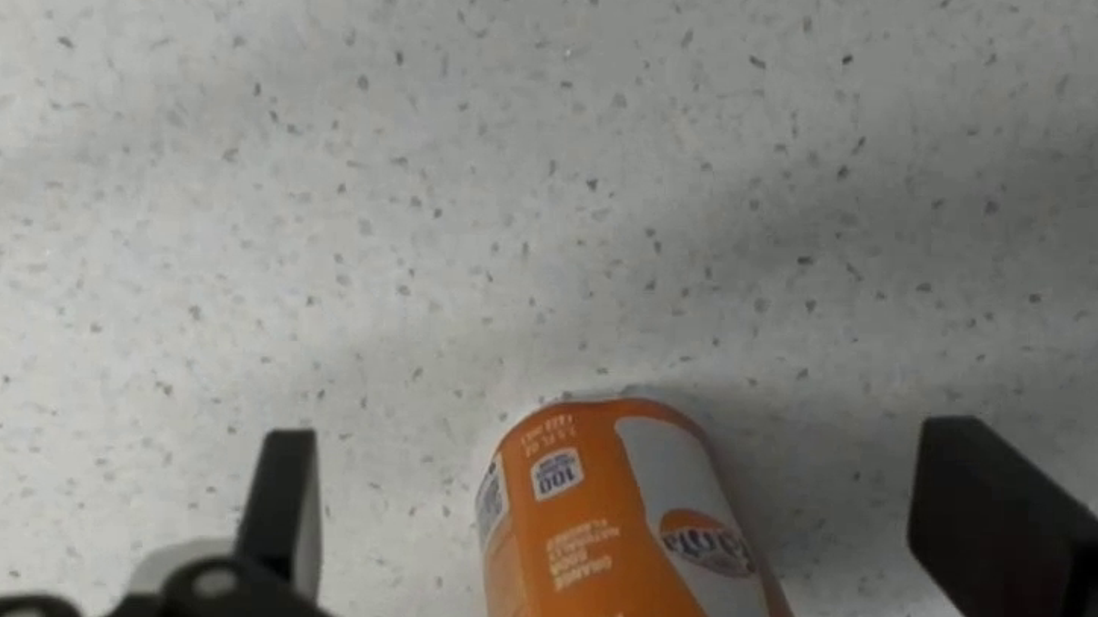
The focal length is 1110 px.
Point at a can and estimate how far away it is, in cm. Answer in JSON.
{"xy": [618, 551], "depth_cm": 19.6}
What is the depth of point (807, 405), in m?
0.252
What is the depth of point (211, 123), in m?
0.220
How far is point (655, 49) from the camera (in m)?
0.215
